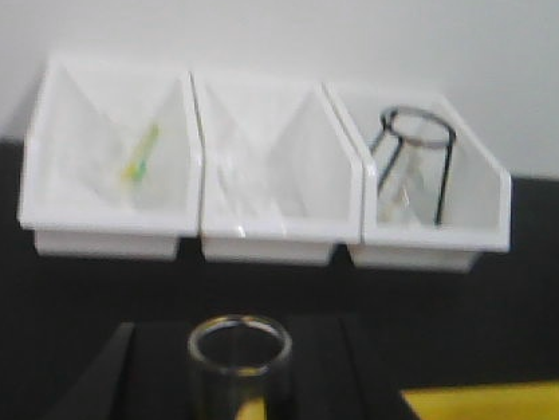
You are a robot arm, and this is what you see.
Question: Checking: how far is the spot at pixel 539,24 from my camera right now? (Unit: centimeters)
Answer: 80.5 cm.

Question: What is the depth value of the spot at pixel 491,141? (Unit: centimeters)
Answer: 89.8 cm.

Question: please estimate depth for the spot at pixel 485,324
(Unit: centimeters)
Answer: 67.1 cm.

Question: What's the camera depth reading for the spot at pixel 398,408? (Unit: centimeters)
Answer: 8.1 cm.

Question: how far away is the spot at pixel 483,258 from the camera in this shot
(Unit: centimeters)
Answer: 76.1 cm.

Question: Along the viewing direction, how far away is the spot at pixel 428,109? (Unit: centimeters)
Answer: 82.2 cm.

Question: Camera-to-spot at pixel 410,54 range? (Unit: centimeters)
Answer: 79.5 cm.

